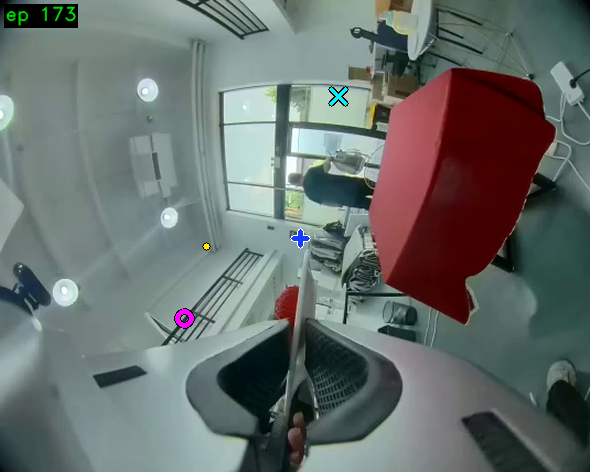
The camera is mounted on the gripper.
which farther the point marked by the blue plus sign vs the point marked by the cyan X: The point marked by the blue plus sign
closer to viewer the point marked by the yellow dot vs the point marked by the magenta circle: The point marked by the magenta circle
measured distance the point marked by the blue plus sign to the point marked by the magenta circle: 3.39 metres
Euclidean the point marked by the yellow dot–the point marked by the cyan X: 5.58 metres
